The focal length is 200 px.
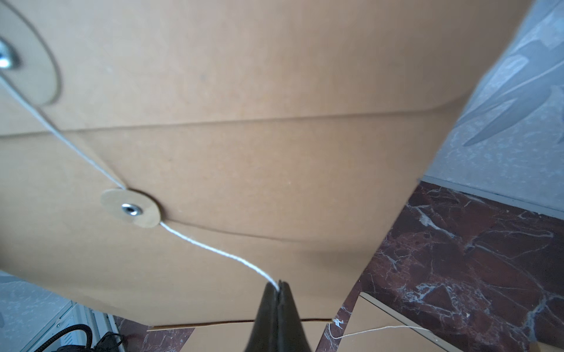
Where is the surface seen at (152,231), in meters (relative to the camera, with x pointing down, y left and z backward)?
(0.026, 0.062, -0.100)

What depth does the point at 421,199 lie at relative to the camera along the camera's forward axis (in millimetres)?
471

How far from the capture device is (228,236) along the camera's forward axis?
0.10 meters

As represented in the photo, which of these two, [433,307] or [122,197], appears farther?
[433,307]

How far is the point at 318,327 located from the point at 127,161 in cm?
43.6

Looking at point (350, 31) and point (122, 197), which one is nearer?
point (350, 31)

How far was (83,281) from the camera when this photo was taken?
14.7 cm

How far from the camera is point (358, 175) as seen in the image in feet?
0.24

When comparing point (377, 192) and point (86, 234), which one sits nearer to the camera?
point (377, 192)

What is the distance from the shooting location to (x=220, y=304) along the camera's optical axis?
0.604 ft

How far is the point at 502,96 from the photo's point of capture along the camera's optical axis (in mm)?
340

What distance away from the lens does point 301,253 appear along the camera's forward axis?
11.6 centimetres

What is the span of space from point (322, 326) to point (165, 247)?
386 mm

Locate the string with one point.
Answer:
[213, 251]

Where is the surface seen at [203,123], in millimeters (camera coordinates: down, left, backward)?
(-15, 22, -59)

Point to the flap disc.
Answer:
[30,76]

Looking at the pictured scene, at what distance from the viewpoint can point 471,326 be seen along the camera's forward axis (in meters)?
0.32

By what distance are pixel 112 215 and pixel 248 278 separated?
0.09 m

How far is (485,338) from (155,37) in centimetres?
51.7
